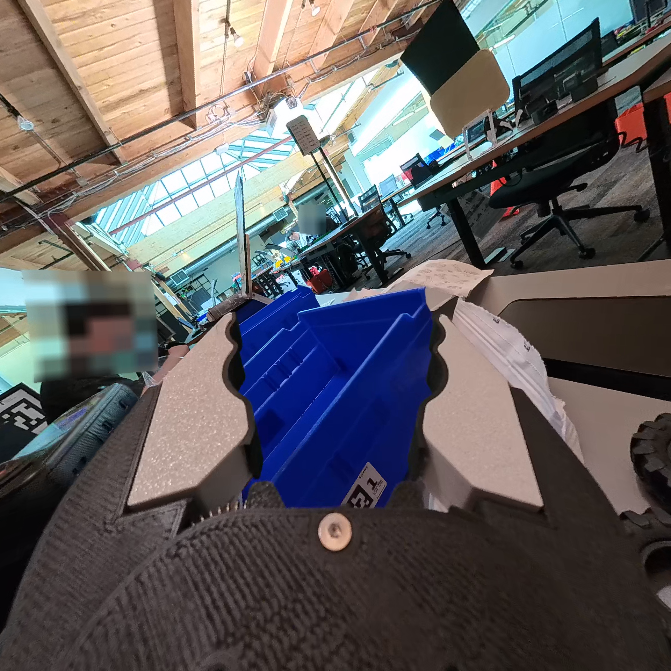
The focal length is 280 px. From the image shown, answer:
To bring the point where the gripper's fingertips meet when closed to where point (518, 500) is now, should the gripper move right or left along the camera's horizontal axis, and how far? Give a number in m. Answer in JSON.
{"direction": "right", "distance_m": 0.038}

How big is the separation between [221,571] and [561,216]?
7.550ft

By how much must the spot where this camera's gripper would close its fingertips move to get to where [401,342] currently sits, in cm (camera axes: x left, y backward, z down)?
(-4.8, -5.4, 1.9)

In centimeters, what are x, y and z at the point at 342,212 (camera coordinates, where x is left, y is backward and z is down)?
(-10.6, -417.3, -182.6)

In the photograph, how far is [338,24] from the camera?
4269mm

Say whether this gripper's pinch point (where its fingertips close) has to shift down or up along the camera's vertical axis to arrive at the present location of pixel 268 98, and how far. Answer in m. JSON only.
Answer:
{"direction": "up", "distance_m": 3.746}

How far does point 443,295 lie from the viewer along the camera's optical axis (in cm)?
38.7

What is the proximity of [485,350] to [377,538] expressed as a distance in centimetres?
28.1

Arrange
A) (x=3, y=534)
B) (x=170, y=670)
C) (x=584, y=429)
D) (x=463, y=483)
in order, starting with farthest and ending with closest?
1. (x=584, y=429)
2. (x=3, y=534)
3. (x=463, y=483)
4. (x=170, y=670)

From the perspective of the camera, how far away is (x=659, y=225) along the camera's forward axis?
147.4 cm

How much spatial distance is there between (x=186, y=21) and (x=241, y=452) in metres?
4.472

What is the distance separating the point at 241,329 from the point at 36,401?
4.761 ft

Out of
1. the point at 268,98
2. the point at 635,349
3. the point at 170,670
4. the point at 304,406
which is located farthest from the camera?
the point at 268,98

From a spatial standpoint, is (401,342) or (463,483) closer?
(463,483)

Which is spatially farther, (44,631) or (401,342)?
(401,342)

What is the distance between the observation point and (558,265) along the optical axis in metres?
1.686

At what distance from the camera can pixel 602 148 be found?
1.484 meters

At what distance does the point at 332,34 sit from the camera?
4.447m

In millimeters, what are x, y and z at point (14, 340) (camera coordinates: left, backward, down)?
(4477, -3926, 76)

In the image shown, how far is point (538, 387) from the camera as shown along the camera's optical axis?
20.9 centimetres

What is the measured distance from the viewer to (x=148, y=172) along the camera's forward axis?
169.73 inches

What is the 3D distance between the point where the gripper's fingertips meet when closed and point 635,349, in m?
0.238

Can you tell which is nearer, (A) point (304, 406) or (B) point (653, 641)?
(B) point (653, 641)

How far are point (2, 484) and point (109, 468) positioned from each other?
92 mm

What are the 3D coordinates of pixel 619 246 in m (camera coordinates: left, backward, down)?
(-1.532, -1.517, -0.481)

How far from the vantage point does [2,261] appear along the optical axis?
4702mm

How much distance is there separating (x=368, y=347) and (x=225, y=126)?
5788 millimetres
